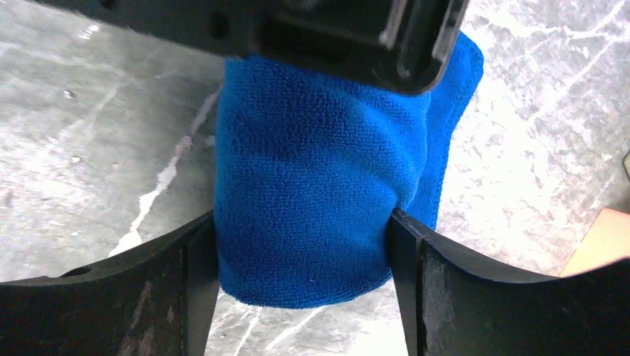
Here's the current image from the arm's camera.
left/right shift for the blue towel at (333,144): 1.0 centimetres to the right
